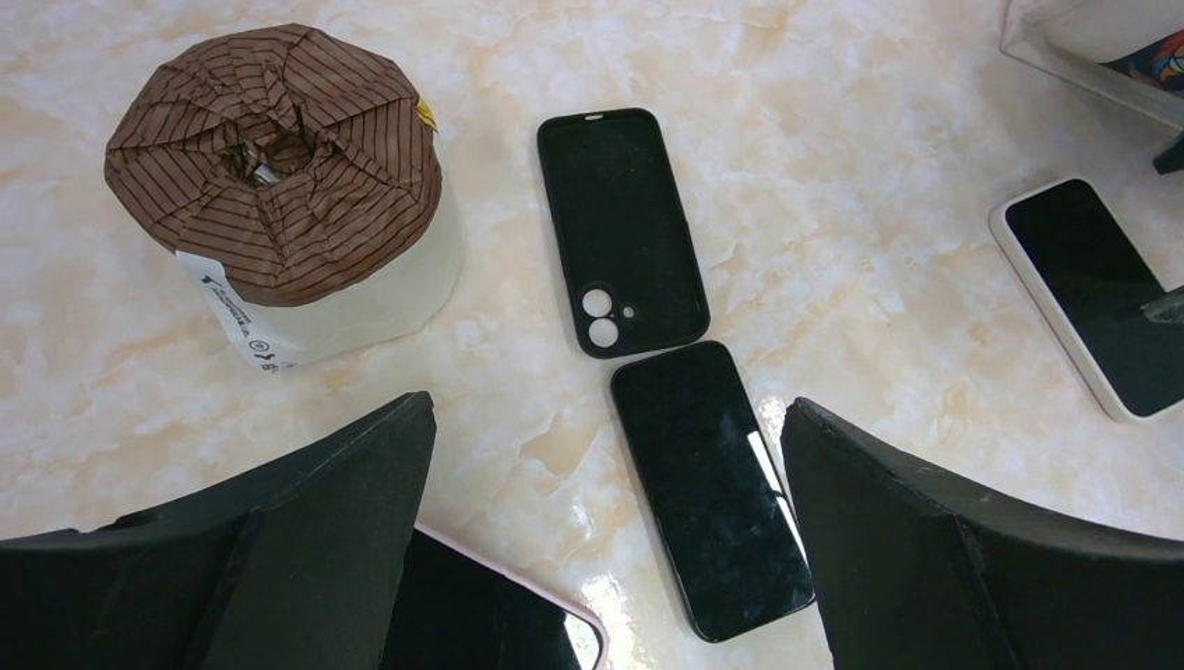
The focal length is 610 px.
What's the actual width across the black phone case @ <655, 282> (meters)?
0.078 meters.

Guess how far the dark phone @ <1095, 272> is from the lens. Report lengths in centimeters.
37.0 centimeters.

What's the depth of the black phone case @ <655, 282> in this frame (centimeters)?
35.0 centimeters.

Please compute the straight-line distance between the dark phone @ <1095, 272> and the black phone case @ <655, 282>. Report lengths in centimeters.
27.6 centimeters.

